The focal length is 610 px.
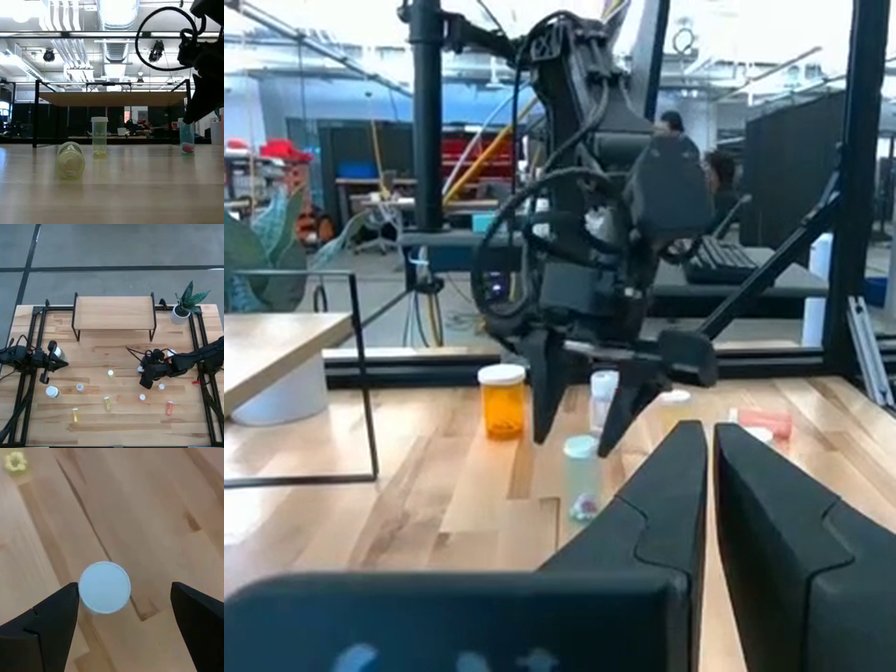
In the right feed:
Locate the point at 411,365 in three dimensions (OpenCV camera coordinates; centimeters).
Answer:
(-14.6, 2.9, 64.1)

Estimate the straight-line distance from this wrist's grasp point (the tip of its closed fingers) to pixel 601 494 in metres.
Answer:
0.32

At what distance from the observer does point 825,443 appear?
448 mm

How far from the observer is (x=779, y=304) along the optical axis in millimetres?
738

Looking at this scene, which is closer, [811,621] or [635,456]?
[811,621]

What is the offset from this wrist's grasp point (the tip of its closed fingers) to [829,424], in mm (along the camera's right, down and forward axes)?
(198, 54, 370)

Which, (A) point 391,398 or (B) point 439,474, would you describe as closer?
(B) point 439,474

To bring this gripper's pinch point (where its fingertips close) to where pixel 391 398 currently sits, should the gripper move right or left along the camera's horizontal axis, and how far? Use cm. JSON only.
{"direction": "left", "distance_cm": 17.5}

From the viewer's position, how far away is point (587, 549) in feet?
0.20

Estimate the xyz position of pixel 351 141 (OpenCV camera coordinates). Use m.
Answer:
(-1.121, -1.070, 3.528)

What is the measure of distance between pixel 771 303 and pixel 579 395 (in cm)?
31.8

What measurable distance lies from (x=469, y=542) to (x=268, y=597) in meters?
0.35

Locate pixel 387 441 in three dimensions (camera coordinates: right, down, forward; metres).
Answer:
(-0.132, 0.082, 0.496)

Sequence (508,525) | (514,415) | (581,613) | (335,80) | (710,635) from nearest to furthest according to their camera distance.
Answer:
(581,613), (710,635), (508,525), (514,415), (335,80)

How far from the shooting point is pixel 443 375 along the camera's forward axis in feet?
2.01

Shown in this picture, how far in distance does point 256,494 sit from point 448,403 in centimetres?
16.1

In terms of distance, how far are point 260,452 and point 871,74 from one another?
0.69 meters

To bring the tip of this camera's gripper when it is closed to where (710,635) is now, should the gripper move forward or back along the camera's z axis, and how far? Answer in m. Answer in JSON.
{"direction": "forward", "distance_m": 0.183}

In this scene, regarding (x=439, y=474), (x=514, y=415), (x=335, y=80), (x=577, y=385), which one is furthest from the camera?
(x=335, y=80)

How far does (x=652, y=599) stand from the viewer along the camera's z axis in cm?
3.4

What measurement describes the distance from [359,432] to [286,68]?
3674 mm

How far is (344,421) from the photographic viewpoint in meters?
0.54

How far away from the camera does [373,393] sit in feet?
1.92

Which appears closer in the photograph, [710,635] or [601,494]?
[710,635]

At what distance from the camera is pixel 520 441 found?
483 mm

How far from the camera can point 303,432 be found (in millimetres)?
518

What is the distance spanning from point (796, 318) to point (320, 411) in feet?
1.81
